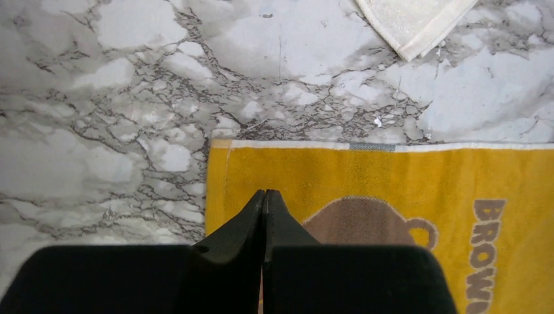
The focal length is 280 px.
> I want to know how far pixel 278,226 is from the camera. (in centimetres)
About 9.3 centimetres from the camera.
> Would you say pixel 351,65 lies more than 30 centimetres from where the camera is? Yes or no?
No.
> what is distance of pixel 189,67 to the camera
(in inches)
I'd estimate 8.2 inches.
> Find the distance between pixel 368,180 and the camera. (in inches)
Somewhere near 9.9 inches.
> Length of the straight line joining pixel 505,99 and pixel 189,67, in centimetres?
The distance is about 30.0 centimetres.
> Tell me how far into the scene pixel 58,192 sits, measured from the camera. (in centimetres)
Estimated at 19.8 centimetres.
